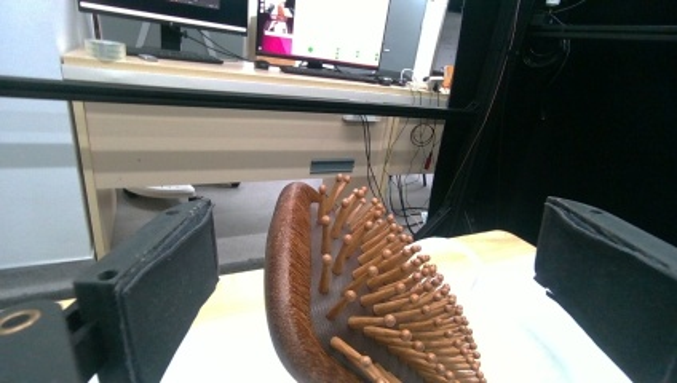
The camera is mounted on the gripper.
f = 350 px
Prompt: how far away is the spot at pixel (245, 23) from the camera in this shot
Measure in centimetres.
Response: In camera coordinates, the spot at pixel (245, 23) has a depth of 149.2 cm.

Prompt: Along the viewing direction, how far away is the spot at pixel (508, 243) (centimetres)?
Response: Measured from the camera, the spot at pixel (508, 243) is 54.5 cm away.

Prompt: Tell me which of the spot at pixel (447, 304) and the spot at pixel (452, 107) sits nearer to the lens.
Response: Between the spot at pixel (447, 304) and the spot at pixel (452, 107), the one that comes first in depth is the spot at pixel (447, 304).

